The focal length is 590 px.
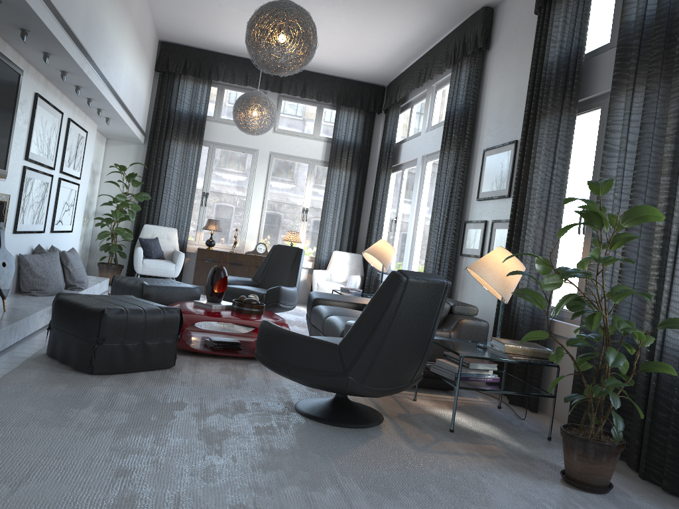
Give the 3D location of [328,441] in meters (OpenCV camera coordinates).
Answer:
(-0.05, 0.95, 2.66)

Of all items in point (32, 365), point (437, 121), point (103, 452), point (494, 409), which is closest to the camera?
point (103, 452)

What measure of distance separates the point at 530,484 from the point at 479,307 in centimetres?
254

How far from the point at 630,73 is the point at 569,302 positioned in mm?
1481

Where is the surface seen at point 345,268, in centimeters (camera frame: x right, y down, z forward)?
(8, 53, 822)

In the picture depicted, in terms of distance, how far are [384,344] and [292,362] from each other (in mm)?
473

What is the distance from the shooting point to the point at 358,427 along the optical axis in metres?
2.90

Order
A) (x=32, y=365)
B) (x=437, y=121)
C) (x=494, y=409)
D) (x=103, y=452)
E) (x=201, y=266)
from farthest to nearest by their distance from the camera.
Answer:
(x=201, y=266) > (x=437, y=121) > (x=494, y=409) > (x=32, y=365) > (x=103, y=452)

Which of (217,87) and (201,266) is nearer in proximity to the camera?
(201,266)

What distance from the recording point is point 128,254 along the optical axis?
795 cm

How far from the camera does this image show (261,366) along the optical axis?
3.93 m

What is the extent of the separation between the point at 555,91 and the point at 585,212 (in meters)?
1.75

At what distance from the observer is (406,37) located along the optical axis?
6565mm

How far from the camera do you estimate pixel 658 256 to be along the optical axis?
2905 millimetres

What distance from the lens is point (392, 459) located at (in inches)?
99.9

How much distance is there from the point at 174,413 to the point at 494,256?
6.49ft

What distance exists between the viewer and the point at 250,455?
2352 millimetres

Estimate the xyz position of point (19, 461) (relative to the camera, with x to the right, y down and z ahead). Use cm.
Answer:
(-109, 79, 201)

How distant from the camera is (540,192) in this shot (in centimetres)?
401

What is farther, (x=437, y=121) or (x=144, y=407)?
(x=437, y=121)

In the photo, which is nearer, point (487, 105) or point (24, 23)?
point (24, 23)

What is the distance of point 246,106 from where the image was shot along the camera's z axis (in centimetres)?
657

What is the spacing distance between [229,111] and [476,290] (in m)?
4.75
